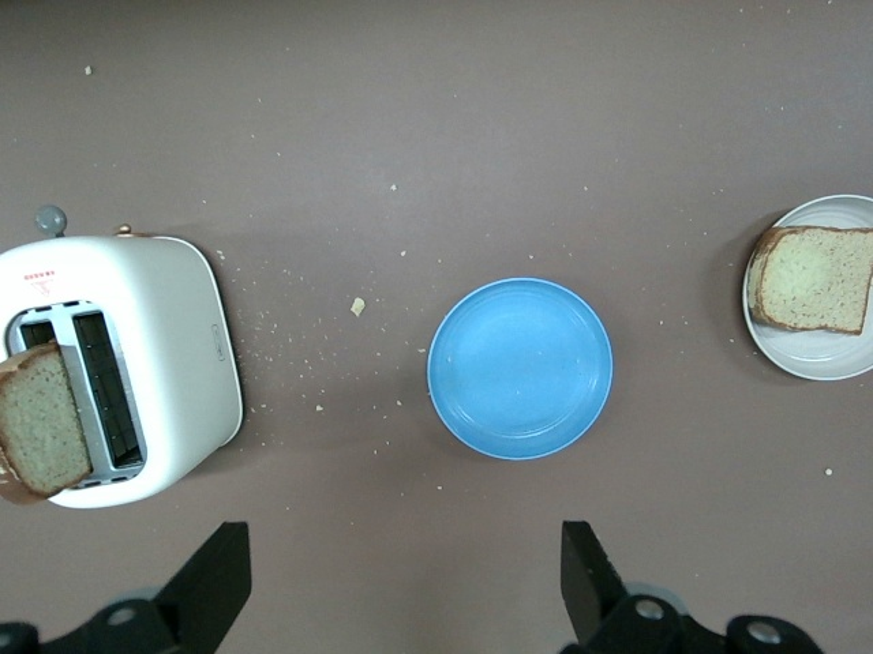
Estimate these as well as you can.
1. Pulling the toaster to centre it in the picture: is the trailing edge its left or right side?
Left.
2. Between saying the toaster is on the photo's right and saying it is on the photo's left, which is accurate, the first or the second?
The second.
